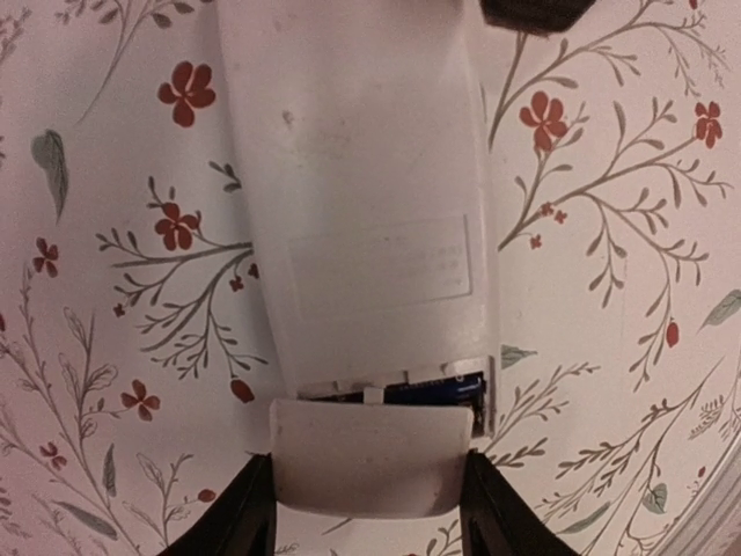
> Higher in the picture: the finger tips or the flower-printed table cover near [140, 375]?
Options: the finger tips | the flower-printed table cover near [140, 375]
the flower-printed table cover near [140, 375]
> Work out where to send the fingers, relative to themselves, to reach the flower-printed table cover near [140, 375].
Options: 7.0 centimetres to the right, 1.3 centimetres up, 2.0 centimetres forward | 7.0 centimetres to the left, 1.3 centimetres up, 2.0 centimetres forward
7.0 centimetres to the left, 1.3 centimetres up, 2.0 centimetres forward
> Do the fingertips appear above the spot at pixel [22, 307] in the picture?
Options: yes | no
no
